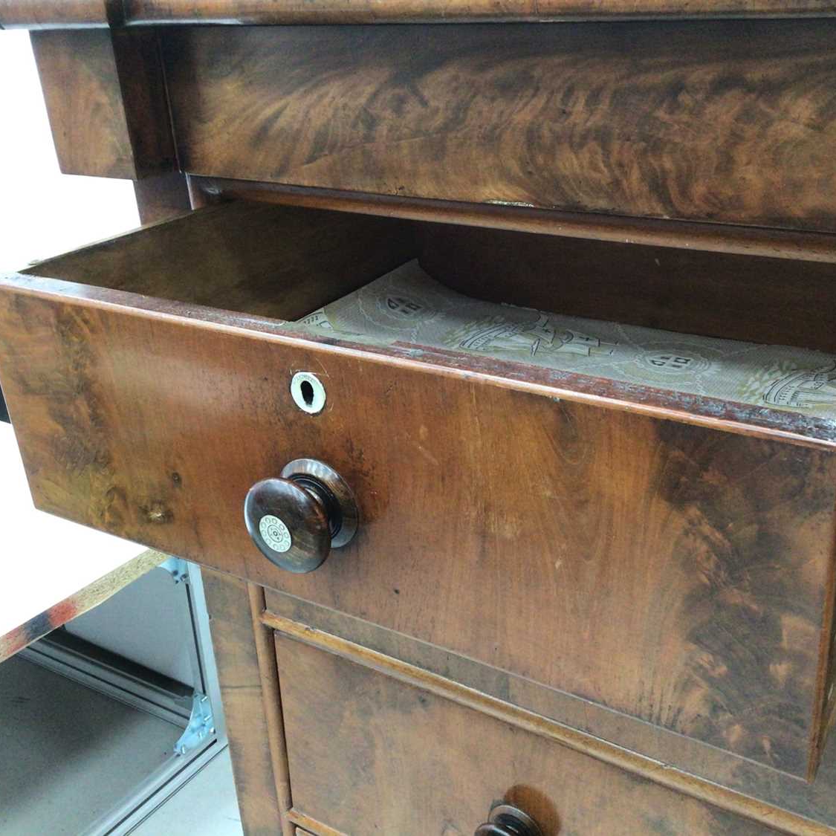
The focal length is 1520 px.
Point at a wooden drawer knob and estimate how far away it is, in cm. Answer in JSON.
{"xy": [301, 515], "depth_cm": 83.8}
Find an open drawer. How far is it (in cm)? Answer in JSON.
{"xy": [493, 450], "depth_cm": 78.4}
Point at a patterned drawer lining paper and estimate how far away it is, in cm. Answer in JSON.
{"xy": [593, 345], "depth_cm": 110.7}
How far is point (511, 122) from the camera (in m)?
0.926
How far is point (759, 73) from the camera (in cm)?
83.7
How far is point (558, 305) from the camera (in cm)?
122.4
